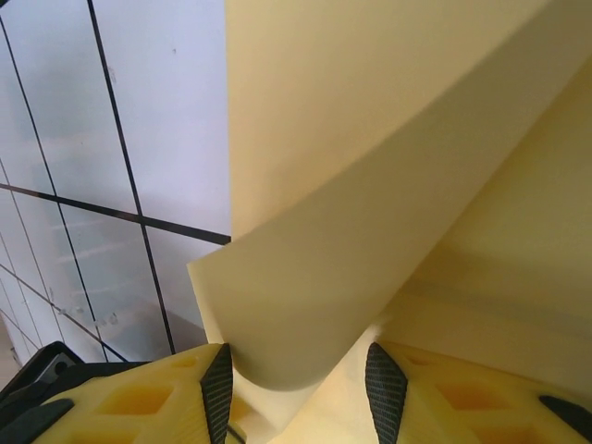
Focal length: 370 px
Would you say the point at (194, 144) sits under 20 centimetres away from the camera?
Yes
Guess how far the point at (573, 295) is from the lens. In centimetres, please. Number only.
6.0
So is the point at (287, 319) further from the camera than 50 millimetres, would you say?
Yes
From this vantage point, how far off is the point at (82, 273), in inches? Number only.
8.9
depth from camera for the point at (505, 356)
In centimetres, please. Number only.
7.1
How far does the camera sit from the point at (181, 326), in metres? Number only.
0.159
